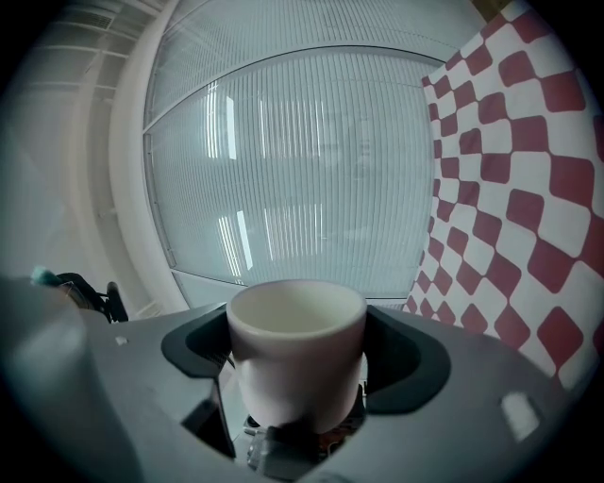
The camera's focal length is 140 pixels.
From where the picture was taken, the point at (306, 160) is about 0.475 m away.
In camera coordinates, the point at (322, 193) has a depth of 0.507 m.
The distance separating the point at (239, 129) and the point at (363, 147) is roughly 0.485 m.
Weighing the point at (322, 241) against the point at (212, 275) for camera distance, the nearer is the point at (322, 241).
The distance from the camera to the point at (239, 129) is 0.471 m.
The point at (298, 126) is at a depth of 0.432 m.
